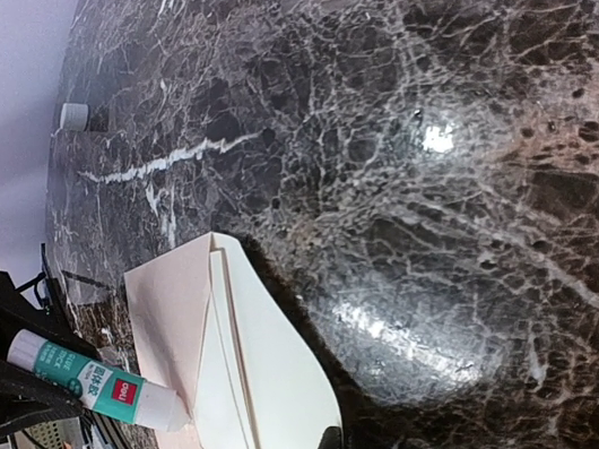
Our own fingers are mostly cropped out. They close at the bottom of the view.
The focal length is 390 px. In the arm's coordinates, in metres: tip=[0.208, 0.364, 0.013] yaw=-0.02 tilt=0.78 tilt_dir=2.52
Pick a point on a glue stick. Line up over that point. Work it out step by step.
Glue stick: at (93, 386)
Spot straight below the gripper: (351, 436)
Offset right in the picture ≈ -0.109 m
Offset up in the picture ≈ -0.010 m (measured parallel to the ground, though from here the point appears above the landing spot)
Picture right, in the arm's axes = (cos(yaw), sin(yaw)) = (cos(-0.02), sin(-0.02)) = (1.000, -0.020)
Picture up, in the arm's axes = (-sin(yaw), cos(yaw)) = (0.020, 1.000)
Move = offset right * picture right + offset up * picture up = -0.109 * (1.000, -0.020) + (-0.010) * (0.020, 1.000) = (-0.109, -0.008) m
Goal = tip + move = (0.208, 0.364) + (-0.109, -0.008) = (0.099, 0.356) m
Distance to move = sqrt((-0.109)^2 + (-0.008)^2) = 0.109 m
Lined up to begin with (within 0.02 m)? 0.109 >= 0.02, so no
